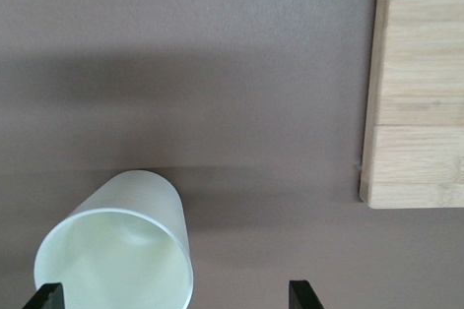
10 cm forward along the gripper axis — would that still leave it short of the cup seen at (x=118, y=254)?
No.
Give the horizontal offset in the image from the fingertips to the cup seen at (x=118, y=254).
Left: 1.6 in.
